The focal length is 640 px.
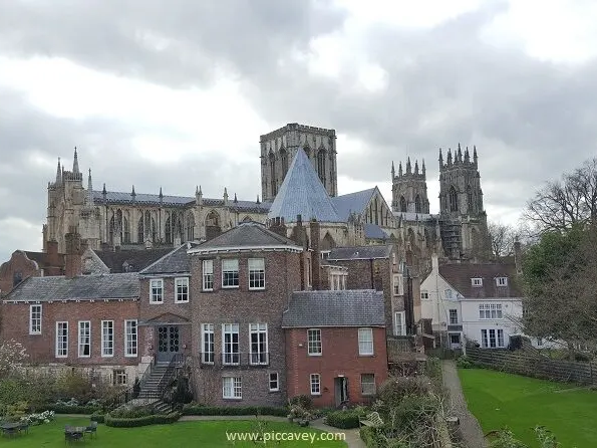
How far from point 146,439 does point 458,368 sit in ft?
85.0

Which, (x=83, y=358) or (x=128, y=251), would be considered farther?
(x=128, y=251)

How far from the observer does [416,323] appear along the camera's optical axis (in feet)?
165

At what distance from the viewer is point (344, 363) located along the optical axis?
3150 centimetres

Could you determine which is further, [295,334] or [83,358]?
[83,358]

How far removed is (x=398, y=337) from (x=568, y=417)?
12.5 m

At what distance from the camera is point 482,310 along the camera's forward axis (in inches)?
2135

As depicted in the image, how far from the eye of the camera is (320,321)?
31.8 m

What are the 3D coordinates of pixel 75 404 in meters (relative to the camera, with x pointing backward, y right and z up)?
(-34.64, -12.19, -9.85)

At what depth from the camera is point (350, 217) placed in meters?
63.8

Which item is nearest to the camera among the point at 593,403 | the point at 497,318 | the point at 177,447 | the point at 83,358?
the point at 177,447

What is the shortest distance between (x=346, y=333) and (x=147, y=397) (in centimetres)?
1096

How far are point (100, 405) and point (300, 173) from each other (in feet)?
109

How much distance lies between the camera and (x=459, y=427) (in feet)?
82.4

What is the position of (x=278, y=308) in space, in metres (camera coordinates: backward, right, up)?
(-32.24, -1.02, -4.29)

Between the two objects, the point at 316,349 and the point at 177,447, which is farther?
the point at 316,349

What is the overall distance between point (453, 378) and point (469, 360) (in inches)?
318

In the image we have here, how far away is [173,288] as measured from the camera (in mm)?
36738

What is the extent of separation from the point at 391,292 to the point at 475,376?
7593 mm

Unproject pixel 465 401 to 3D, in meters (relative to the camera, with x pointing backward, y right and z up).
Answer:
(-31.86, 8.27, -8.80)

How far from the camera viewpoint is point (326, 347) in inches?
1249

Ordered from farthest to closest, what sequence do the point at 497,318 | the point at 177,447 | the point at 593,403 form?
the point at 497,318, the point at 593,403, the point at 177,447

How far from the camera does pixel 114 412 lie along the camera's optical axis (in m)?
30.4
